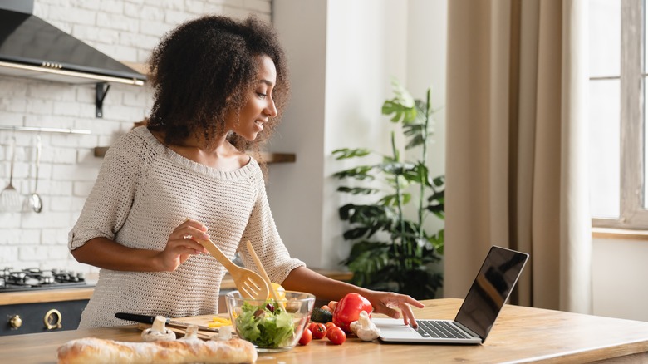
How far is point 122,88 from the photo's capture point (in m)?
3.79

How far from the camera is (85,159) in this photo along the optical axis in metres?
3.64

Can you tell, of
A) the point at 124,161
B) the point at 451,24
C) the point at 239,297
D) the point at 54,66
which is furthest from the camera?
the point at 451,24

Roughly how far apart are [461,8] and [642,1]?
76 cm

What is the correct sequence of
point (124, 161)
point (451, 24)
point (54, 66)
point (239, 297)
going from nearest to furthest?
point (239, 297), point (124, 161), point (54, 66), point (451, 24)

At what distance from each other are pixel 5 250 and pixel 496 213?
6.98 ft

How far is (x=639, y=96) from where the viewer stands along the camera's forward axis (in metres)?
3.32

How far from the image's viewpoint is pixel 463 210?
11.6 feet

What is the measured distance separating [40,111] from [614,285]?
2.58 metres

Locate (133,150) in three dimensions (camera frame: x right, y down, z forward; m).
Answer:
(-0.46, -0.07, 1.89)

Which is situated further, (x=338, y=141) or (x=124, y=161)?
(x=338, y=141)

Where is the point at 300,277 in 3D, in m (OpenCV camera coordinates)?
(-0.06, 0.25, 2.07)

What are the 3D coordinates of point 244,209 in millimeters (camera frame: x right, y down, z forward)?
(-204, 72, 2027)

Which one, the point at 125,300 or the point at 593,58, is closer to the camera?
the point at 125,300

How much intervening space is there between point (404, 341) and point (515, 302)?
1.90 meters

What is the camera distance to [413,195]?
4258 millimetres

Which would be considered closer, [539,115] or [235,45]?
[235,45]

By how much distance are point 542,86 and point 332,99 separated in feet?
3.77

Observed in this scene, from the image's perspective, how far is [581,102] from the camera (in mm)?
3123

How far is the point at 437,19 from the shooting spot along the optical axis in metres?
4.18

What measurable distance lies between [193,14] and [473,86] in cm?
149

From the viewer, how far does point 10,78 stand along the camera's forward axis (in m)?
3.44

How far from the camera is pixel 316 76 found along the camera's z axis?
13.3ft
